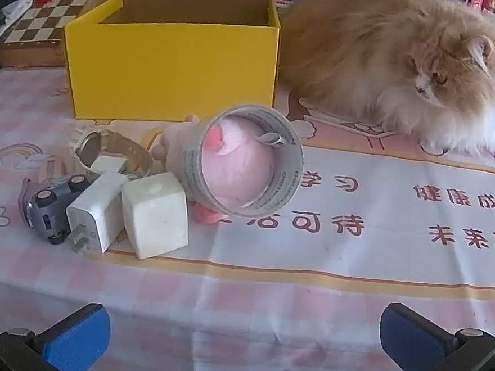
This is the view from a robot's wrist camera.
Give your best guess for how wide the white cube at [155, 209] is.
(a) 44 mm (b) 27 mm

a

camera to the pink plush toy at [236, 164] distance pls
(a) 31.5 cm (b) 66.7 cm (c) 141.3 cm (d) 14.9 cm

a

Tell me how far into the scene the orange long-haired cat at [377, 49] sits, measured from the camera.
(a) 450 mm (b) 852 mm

a

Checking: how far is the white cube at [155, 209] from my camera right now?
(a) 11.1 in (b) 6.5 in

a

